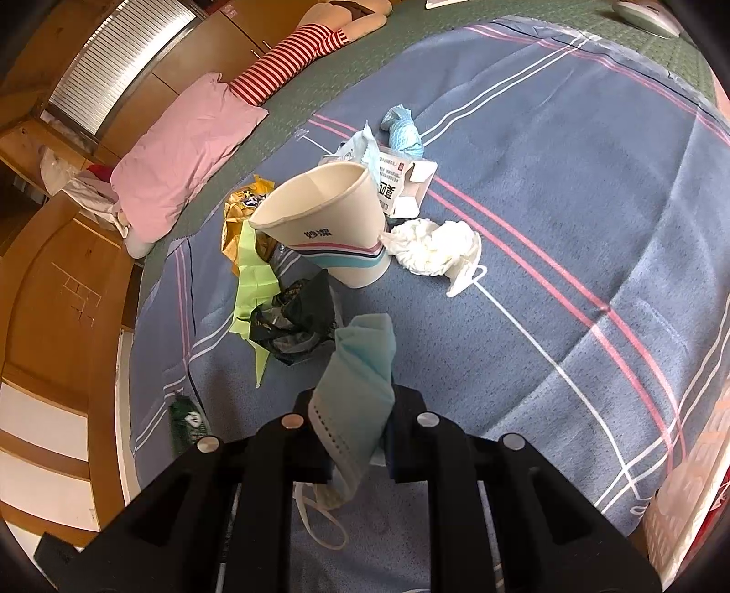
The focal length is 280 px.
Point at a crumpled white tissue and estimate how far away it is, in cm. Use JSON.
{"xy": [434, 249], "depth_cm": 16.3}
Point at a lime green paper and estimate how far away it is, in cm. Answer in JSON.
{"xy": [251, 283], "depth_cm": 23.1}
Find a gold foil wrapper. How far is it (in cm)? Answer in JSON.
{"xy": [242, 205], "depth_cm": 25.7}
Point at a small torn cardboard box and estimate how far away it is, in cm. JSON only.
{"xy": [406, 183], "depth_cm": 16.7}
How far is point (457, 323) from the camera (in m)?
0.16
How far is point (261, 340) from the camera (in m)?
0.18
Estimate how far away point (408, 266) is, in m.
0.17
